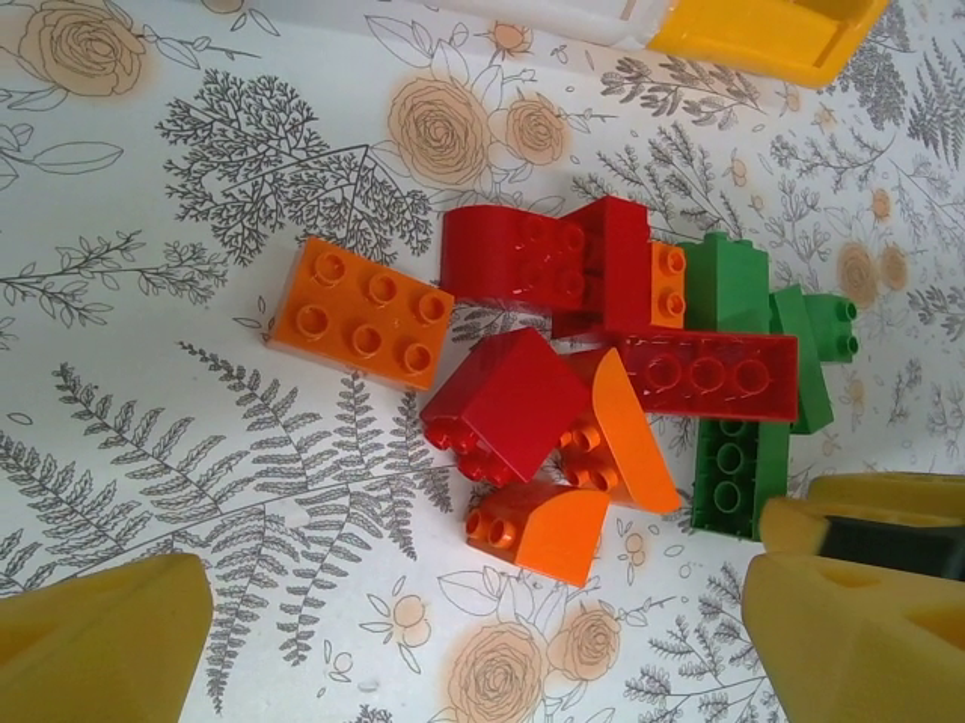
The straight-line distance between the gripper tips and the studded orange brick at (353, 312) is 3.9 in.
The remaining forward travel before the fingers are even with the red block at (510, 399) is 3.4 in.
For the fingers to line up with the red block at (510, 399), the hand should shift 0.2 in to the right.
